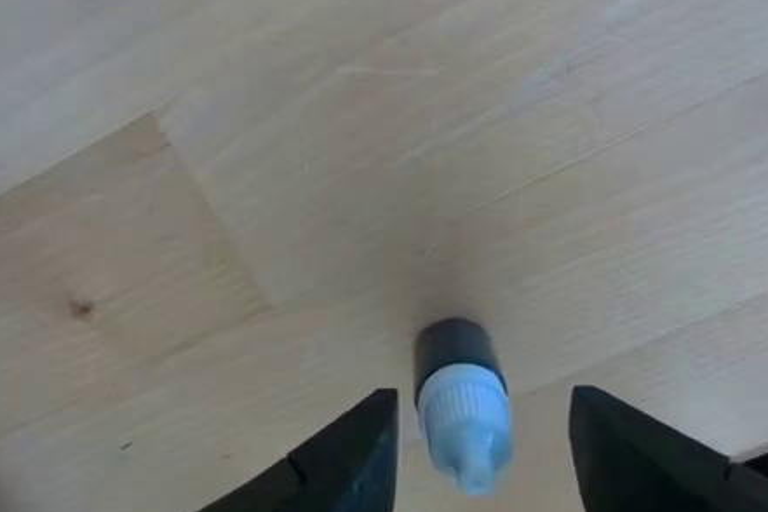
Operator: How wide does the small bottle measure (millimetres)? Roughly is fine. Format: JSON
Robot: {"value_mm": 20}
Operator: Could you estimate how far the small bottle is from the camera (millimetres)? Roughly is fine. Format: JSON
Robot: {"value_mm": 120}
